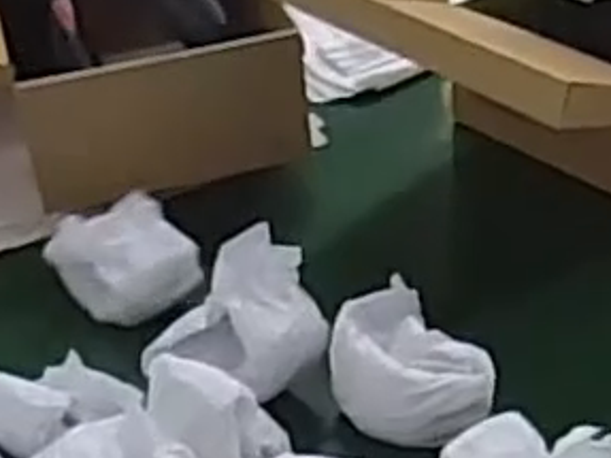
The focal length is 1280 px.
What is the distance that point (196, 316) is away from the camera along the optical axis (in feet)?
3.13

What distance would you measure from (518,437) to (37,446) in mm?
324

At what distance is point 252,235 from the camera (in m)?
0.95

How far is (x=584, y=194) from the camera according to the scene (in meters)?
1.24

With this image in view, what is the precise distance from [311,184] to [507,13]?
0.26 m

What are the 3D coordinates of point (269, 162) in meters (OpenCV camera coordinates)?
(-0.033, -0.062, 1.213)

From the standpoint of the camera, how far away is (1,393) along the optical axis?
0.91m

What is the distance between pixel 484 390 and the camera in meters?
0.89

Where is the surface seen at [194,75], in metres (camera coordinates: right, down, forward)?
(-0.097, -0.136, 1.154)

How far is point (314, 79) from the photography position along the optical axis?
1.44 m

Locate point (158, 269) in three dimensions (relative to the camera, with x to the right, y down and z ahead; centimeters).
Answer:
(-11.5, 3.2, 102.9)

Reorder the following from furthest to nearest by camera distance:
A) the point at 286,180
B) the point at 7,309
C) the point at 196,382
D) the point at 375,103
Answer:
1. the point at 375,103
2. the point at 286,180
3. the point at 7,309
4. the point at 196,382

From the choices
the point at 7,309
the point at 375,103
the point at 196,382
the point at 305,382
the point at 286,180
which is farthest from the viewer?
the point at 375,103

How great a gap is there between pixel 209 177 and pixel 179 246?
17.5 cm

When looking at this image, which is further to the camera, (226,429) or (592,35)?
(592,35)

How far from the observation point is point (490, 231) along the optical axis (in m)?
1.19

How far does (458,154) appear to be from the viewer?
1299mm

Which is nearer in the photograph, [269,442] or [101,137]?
[269,442]

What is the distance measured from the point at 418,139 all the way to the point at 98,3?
1.139 ft

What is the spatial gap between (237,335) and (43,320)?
24.0cm

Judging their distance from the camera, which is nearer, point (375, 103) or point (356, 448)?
point (356, 448)

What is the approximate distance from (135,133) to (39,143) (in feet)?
0.27

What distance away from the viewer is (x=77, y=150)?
1.16 meters
